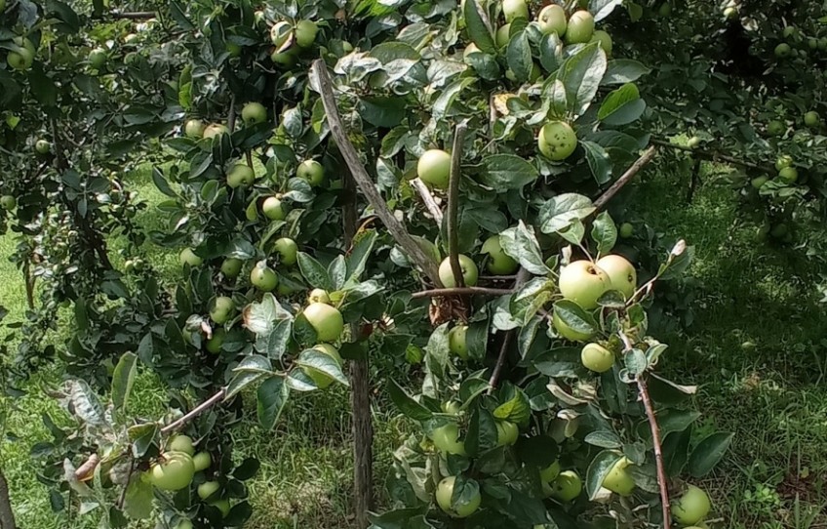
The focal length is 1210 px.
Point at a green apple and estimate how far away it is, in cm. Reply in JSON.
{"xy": [583, 283], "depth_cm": 156.1}
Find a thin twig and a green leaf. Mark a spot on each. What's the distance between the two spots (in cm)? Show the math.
Thin twig: at (365, 178), depth: about 179.0 cm
Green leaf: at (506, 172), depth: about 174.8 cm
Offset across the image: about 20.5 cm
Depth offset = 179.0 - 174.8 = 4.2 cm
Straight-line distance = sqrt(offset across the image^2 + depth offset^2) = sqrt(20.5^2 + 4.2^2) = 20.9 cm
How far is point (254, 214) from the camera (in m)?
2.282
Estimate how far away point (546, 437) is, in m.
1.727
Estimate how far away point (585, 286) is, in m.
1.560
